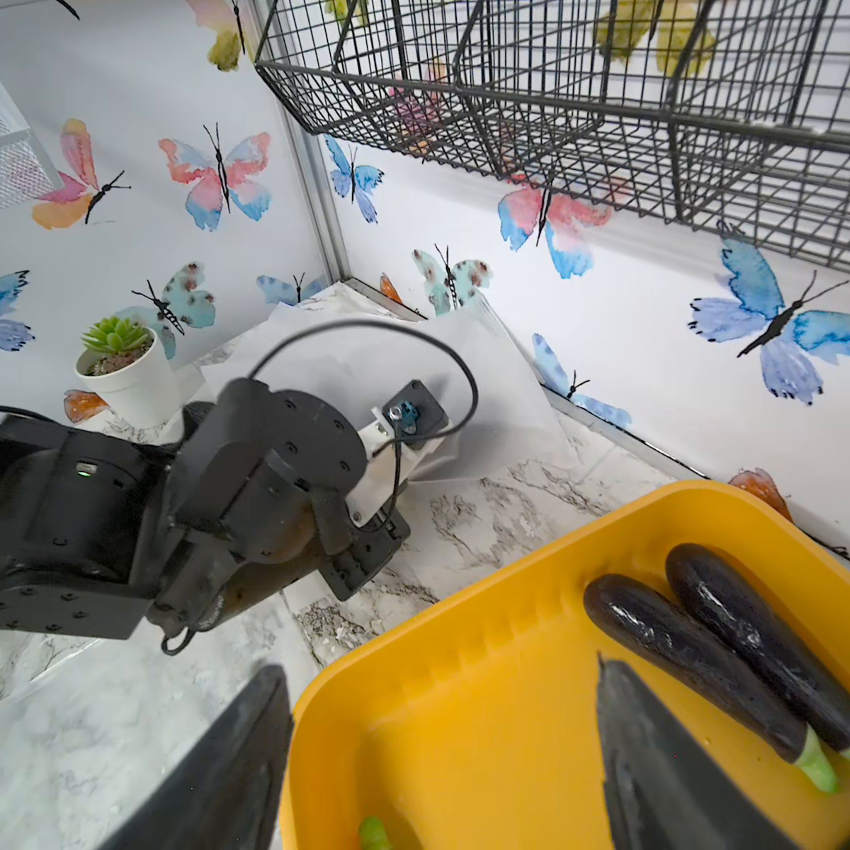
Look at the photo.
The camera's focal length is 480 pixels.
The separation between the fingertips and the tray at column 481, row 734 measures 270mm.
